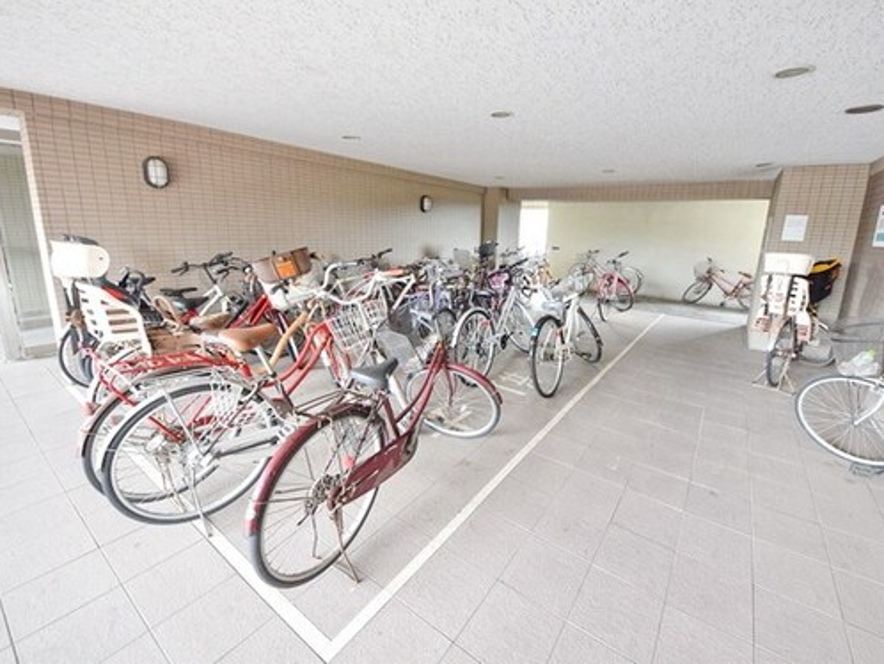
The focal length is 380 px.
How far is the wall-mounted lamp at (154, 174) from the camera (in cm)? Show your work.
Endpoints: (157, 155), (157, 189)
Physical span ≈ 30.7 cm
Span in pixels = 189 - 155 = 34 px
Depth = focal length · physical span / span in pixels = 380 · 30.7 / 34 = 343.1 cm
